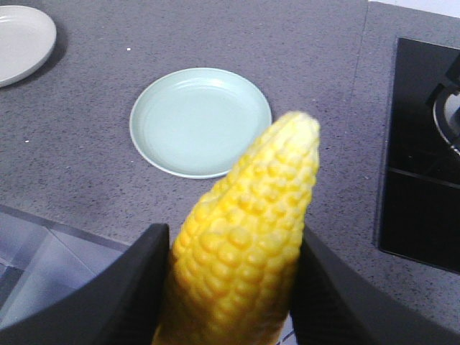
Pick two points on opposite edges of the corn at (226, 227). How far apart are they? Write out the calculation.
Real span ≈ 3.5 cm
Edges: (186, 219), (300, 244)
Apparent span = √((300 − 186)² + (244 − 219)²) = 117 px
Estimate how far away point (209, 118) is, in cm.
52.3
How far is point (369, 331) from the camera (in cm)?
6.3
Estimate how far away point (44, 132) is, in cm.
51.2
